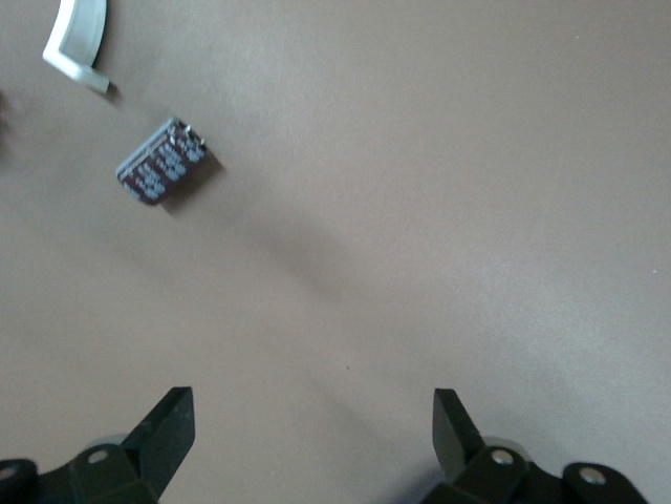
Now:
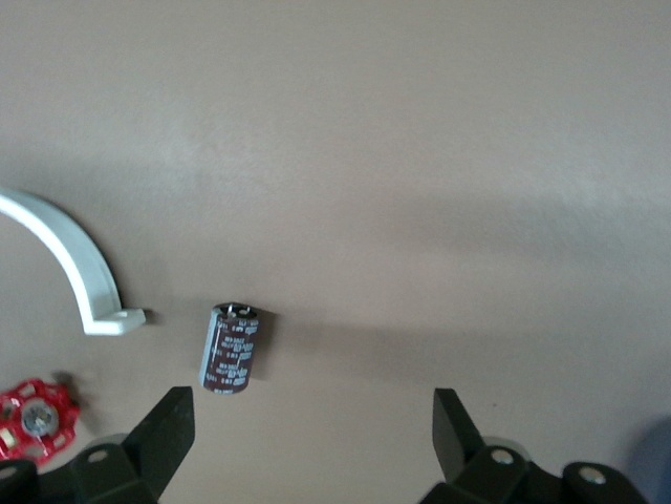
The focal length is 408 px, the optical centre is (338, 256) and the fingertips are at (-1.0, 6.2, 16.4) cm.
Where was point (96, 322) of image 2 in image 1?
[60, 54]
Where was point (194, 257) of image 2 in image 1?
[186, 68]
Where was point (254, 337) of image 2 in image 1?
[191, 166]
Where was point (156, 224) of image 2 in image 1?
[174, 17]
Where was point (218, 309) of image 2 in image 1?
[177, 120]
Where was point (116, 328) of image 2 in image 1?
[75, 71]
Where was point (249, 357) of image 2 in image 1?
[174, 180]
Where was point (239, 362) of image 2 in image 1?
[163, 177]
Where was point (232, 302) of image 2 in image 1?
[191, 127]
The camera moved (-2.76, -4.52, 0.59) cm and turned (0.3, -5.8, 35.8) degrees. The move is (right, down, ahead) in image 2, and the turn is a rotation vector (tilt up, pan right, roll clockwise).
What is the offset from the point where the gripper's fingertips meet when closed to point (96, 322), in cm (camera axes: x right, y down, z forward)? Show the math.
Match in image 1: (60, 54)
Lens distortion: small
Corrected for the turn = (60, 54) rotated by (-0.3, 5.8, -35.8) degrees = (57, 245)
Disparity in y = 245 − 322 = -77 px
Pixels from centre = 245 − 256 = -11 px
Depth = (focal length × move down − pixels from centre × move ahead) / disparity = (408 × (-4.52) − (-11) × 0.59) / (-77) = (-1844.16 − (-6.49)) / (-77) = -1837.67 / (-77) = 23.9 cm
Right of the camera ≈ -14.4 cm
Down from the camera ≈ 3.9 cm
Offset = (right, down, depth) − fingertips = (-14.4, 3.9, 23.9) − (-1.0, 6.2, 16.4) = (-13.4, -2.3, 7.5) cm
Between the fingers? no
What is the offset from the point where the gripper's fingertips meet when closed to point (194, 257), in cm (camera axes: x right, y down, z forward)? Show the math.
Match in image 1: (186, 68)
Lens distortion: small
Corrected for the turn = (186, 68) rotated by (-0.3, 5.8, -35.8) degrees = (153, 185)
Disparity in y = 185 − 257 = -72 px
Pixels from centre = 185 − 256 = -71 px
Depth = (focal length × move down − pixels from centre × move ahead) / disparity = (408 × (-4.52) − (-71) × 0.59) / (-72) = (-1844.16 − (-41.89)) / (-72) = -1802.27 / (-72) = 25.0 cm
Right of the camera = (x − centre x) × depth / focal length = (194 − 338) × 25.0 / 408 = -8.8 cm
Down from the camera = (y − centre y) × depth / focal length = (257 − 256) × 25.0 / 408 = 0.1 cm
Offset = (right, down, depth) − fingertips = (-8.8, 0.1, 25.0) − (-1.0, 6.2, 16.4) = (-7.8, -6.1, 8.6) cm
Between the fingers? no
